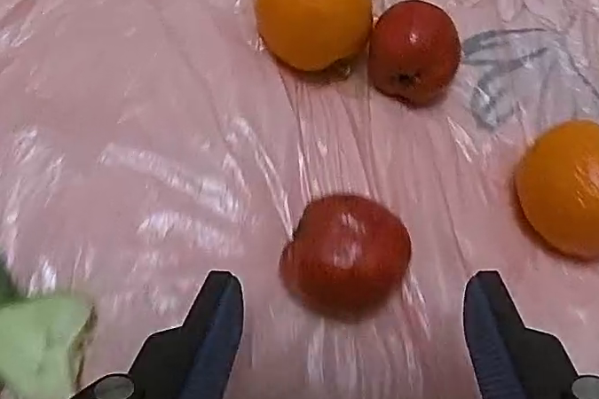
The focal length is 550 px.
Question: Tell me how far into the scene the slick pink plastic sheet located at (81, 97) sits, measured from the camera.
(A) 17 cm
(B) 10 cm
(C) 28 cm
(D) 6 cm
Answer: A

Question: Across, is the red apple located at (344, 254) bigger than 1.5 cm?
(A) No
(B) Yes
Answer: B

